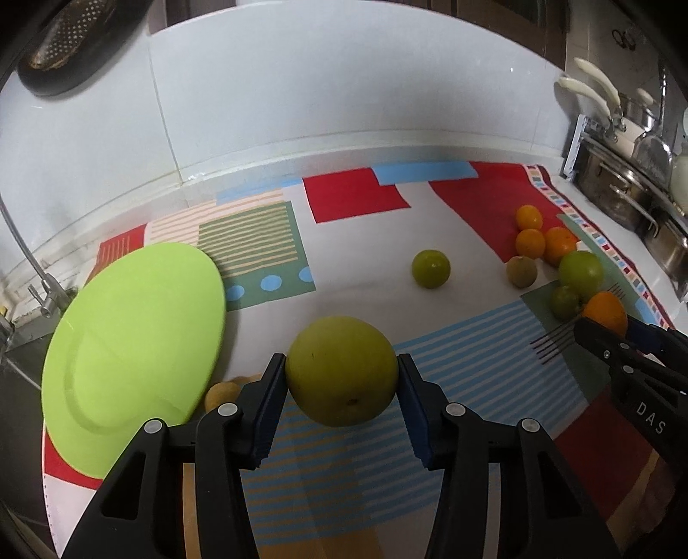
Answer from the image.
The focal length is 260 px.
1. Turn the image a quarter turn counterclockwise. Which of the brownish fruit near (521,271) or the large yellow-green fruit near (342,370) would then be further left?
the brownish fruit
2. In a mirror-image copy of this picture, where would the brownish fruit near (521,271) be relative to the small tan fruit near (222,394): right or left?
left
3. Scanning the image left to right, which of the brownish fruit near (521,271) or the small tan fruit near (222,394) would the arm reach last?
the brownish fruit
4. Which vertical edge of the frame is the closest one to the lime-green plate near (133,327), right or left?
left
